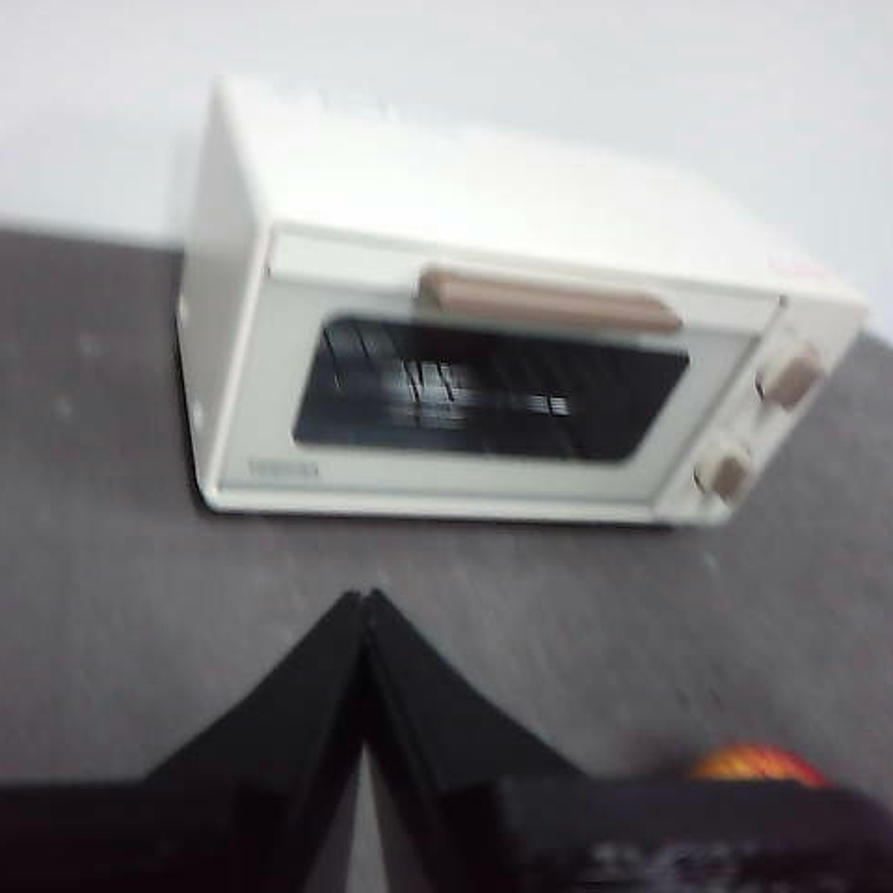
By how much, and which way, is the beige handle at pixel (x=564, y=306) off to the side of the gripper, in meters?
right: 0.098
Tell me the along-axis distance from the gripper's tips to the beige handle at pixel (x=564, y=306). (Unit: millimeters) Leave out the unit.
305
